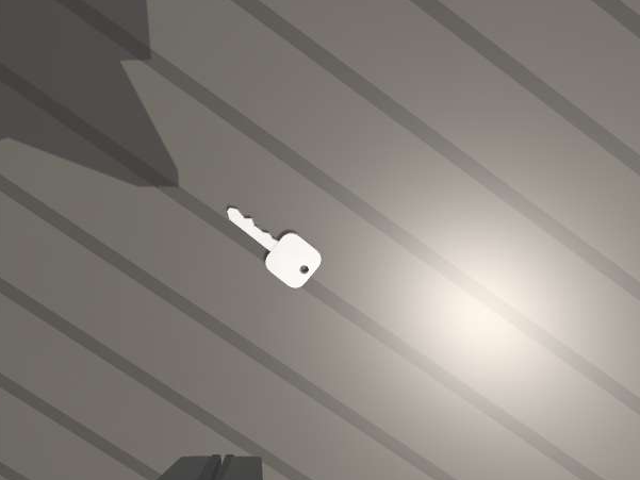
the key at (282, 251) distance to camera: 20.2 centimetres
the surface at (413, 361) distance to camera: 21.2 centimetres
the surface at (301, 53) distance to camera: 19.0 centimetres
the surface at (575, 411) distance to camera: 21.2 centimetres
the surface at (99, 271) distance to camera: 21.2 centimetres
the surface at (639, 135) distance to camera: 18.9 centimetres
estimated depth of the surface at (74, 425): 22.7 centimetres
